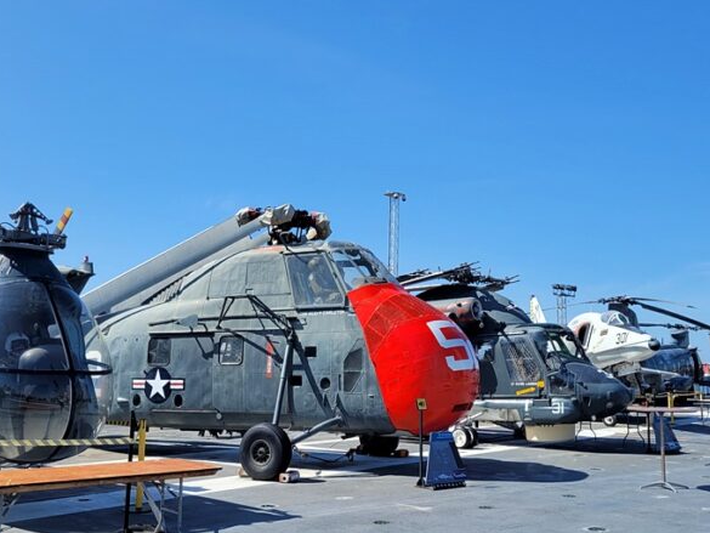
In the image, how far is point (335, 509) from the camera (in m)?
9.62

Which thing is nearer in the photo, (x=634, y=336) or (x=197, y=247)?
(x=197, y=247)

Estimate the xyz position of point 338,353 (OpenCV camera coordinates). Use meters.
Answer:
(-0.26, 1.38, 12.59)

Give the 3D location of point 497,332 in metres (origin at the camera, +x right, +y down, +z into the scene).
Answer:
(3.33, 1.54, 18.52)

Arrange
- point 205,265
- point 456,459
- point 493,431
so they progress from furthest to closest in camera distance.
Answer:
1. point 493,431
2. point 205,265
3. point 456,459

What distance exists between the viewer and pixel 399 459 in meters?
15.0

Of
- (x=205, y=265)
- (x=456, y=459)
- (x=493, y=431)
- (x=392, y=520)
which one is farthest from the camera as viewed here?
(x=493, y=431)

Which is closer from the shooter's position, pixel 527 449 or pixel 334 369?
pixel 334 369

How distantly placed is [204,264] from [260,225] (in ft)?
6.62

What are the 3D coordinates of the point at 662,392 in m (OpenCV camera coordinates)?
(11.75, 4.83, 29.99)

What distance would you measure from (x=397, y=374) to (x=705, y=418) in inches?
843

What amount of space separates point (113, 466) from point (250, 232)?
355 inches

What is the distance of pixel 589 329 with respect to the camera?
89.2 ft

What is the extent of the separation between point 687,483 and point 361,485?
4.90m

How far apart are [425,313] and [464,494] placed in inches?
109

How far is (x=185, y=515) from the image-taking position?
9.23m

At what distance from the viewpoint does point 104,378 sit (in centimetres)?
943

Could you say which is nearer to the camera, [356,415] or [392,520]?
[392,520]

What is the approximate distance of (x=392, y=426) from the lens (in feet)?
40.0

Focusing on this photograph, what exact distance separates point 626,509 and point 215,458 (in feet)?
28.8

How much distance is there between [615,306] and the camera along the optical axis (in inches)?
1129

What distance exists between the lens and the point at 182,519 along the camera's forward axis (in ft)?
29.3

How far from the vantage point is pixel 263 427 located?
12.3m
